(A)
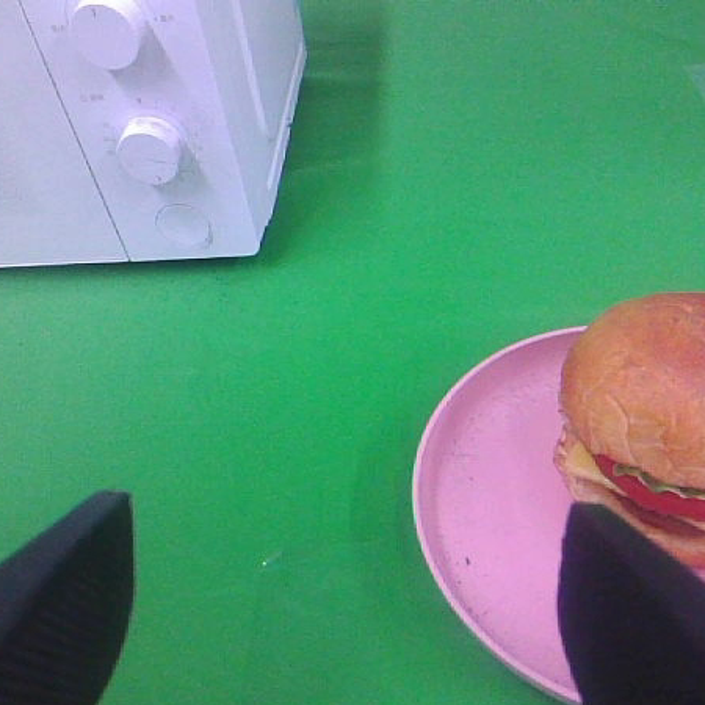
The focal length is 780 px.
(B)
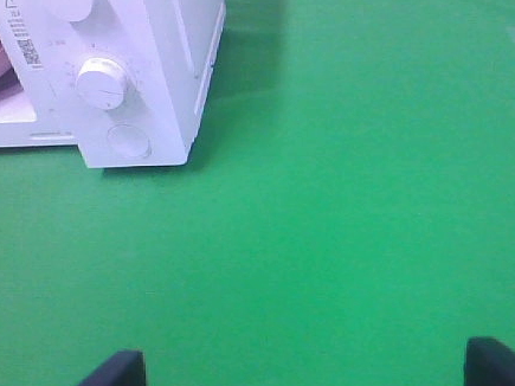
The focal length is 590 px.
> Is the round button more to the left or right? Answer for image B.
left
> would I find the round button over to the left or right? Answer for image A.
left
